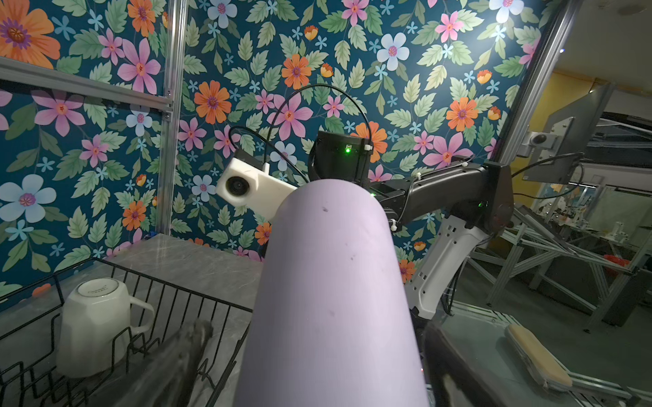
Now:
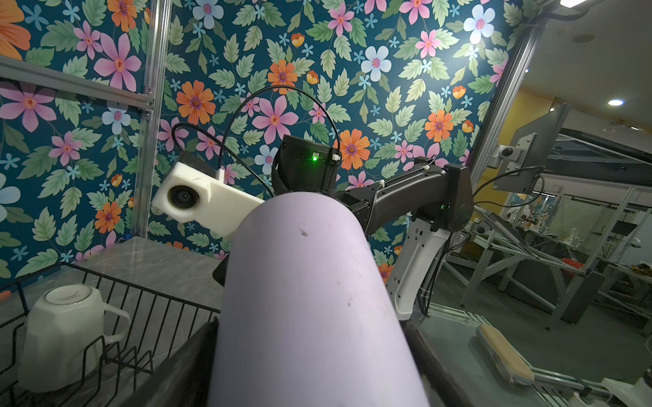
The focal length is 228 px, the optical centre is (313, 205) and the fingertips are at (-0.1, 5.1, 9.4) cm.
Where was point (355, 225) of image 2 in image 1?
[374, 206]
